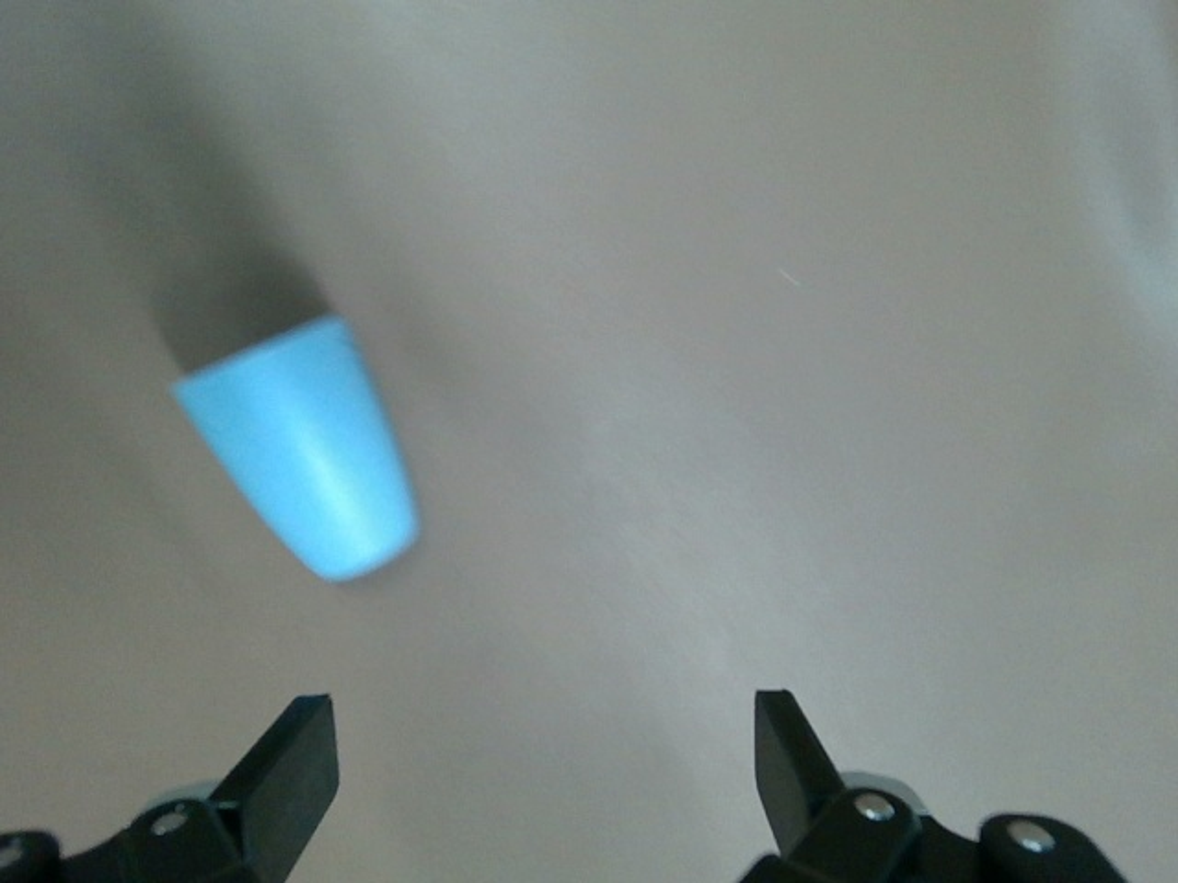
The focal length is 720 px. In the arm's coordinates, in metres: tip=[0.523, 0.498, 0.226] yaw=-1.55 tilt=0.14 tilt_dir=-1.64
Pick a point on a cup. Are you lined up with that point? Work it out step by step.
Cup: at (302, 451)
Where the gripper would land: (511, 504)
Gap right in the picture ≈ -0.090 m
Gap up in the picture ≈ 0.040 m
Picture right, in the arm's axes = (cos(yaw), sin(yaw)) = (cos(-1.55), sin(-1.55)) = (0.021, -1.000)
Picture up, in the arm's axes = (-sin(yaw), cos(yaw)) = (1.000, 0.021)
Move = gap right · picture right + gap up · picture up = -0.090 · (0.021, -1.000) + 0.040 · (1.000, 0.021) = (0.038, 0.091) m
Target = tip + move = (0.523, 0.498) + (0.038, 0.091) = (0.561, 0.589) m
Distance to move = √(0.038² + 0.091²) = 0.099 m
Lined up (within 0.02 m)? 0.099 ≥ 0.02, so no
